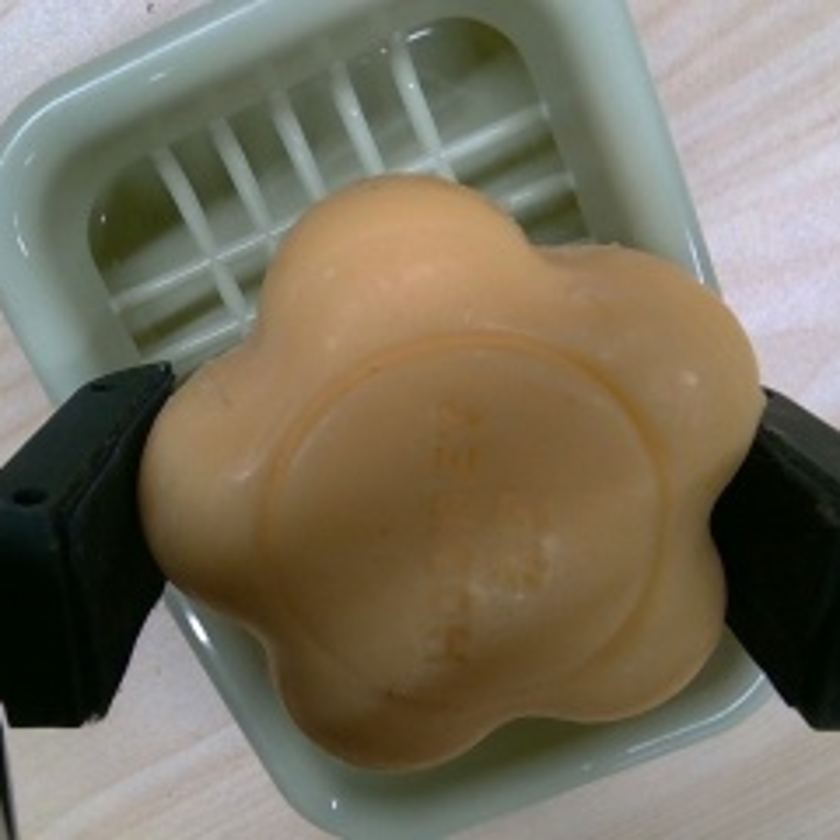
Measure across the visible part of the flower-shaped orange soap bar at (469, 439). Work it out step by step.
Actual span ≈ 5.8 cm
Edges: (352, 761), (540, 248)
Span in pixels = √((540 - 352)² + (761 - 248)²) = 546 px
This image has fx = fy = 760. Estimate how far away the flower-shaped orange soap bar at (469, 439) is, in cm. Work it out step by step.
Depth = focal length × actual span / span in pixels = 760 × 5.8 / 546 = 8.1 cm
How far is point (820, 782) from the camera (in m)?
0.16
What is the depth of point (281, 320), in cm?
7.6
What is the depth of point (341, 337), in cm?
7.2
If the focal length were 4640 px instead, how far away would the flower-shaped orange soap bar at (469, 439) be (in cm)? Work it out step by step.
Depth = focal length × actual span / span in pixels = 4640 × 5.8 / 546 = 49.3 cm
